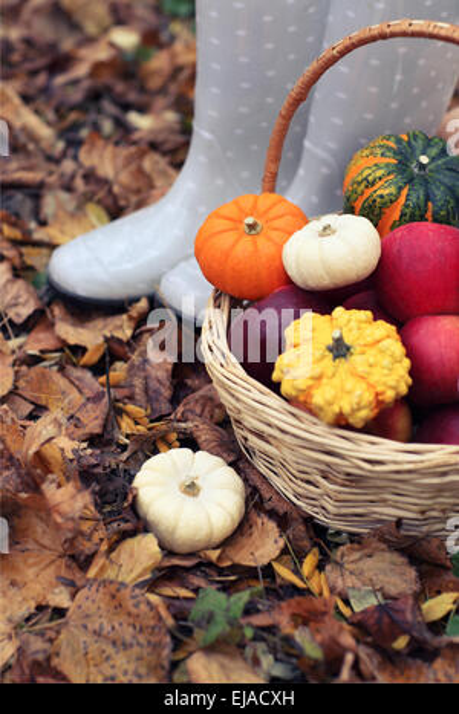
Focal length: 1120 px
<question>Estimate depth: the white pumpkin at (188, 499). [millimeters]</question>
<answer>779 mm</answer>
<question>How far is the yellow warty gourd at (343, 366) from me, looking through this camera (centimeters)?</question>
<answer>73.5 cm</answer>
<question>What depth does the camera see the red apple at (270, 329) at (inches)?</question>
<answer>31.3 in</answer>
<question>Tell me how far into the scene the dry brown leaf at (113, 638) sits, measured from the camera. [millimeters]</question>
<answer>710 mm</answer>
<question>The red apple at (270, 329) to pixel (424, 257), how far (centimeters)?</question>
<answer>11.9 cm</answer>
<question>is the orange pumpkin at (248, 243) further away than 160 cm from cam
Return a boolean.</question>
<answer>false</answer>
